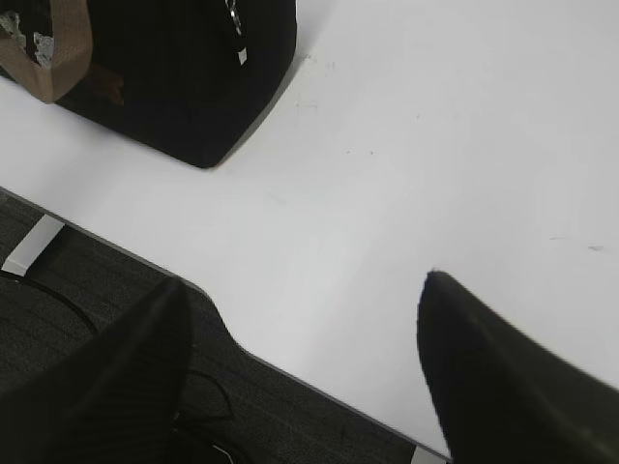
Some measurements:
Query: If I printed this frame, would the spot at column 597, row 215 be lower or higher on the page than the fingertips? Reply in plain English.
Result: In the frame, the spot at column 597, row 215 appears higher than the fingertips.
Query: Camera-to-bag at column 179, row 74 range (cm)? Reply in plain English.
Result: The distance between the camera and the bag at column 179, row 74 comes out to 32.4 cm.
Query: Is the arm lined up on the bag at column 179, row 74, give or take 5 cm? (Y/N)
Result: N
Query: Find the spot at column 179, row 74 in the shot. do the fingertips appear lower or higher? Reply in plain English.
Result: The fingertips are lower in the shot.
